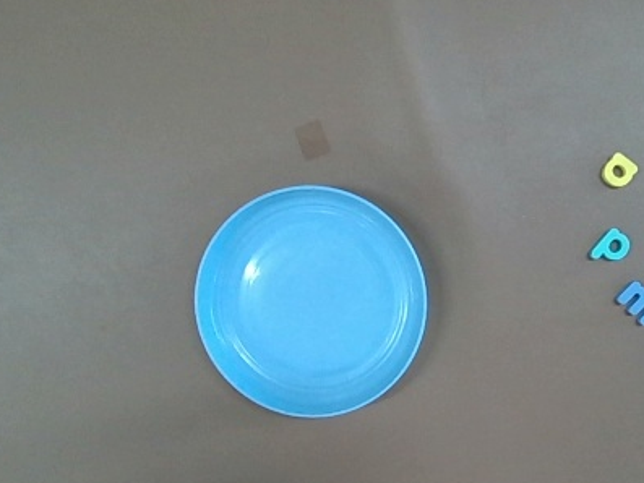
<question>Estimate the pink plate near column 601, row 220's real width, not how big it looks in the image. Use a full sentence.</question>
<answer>I can't answer that: there isn't a pink plate in the photo.</answer>
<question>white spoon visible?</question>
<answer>No</answer>
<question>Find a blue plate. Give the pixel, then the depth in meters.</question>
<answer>column 312, row 303, 0.551 meters</answer>
